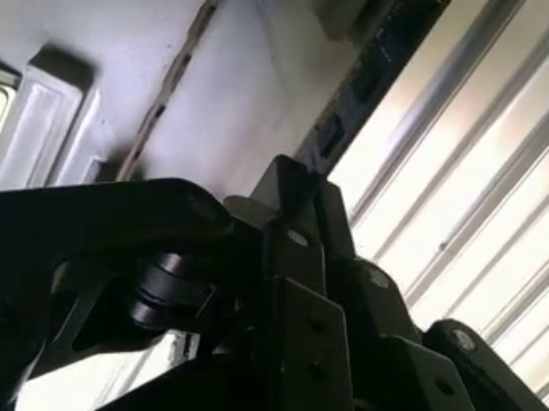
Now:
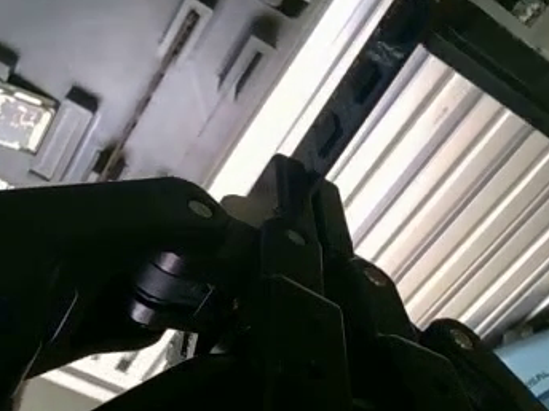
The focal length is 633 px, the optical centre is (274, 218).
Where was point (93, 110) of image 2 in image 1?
[83, 88]
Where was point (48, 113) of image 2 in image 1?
[2, 96]
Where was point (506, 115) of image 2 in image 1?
out of view
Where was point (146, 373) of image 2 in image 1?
out of view
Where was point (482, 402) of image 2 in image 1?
on the gripper
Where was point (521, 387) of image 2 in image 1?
on the gripper
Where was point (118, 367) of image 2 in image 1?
out of view
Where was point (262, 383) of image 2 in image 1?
on the gripper
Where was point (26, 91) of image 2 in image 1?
out of view
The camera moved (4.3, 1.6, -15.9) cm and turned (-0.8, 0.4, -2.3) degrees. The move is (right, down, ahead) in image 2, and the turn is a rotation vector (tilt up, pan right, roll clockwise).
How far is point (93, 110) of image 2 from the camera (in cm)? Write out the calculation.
In image 1: (83, 88)
Lens distortion: small
Without the rotation = (83, 88) rotated by (0.8, -0.4, 2.3) degrees = (83, 71)
Disparity in y = 71 - 110 = -39 px
Pixels from centre = 71 - 218 = -147 px
Depth = (focal length × move down - pixels from centre × move ahead) / disparity = (633 × 1.6 - (-147) × (-15.9)) / (-39) = (1012.8 - 2337.3) / (-39) = -1324.5 / (-39) = 34.0 cm
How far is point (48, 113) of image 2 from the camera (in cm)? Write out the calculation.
In image 1: (2, 96)
Lens distortion: small
Without the rotation = (2, 96) rotated by (0.8, -0.4, 2.3) degrees = (1, 75)
Disparity in x = 1 - 48 = -47 px
Pixels from centre = 1 - 274 = -273 px
Depth = (focal length × move right - pixels from centre × move ahead) / disparity = (633 × 4.3 - (-273) × (-15.9)) / (-47) = (2721.9 - 4340.7) / (-47) = -1618.8 / (-47) = 34.4 cm
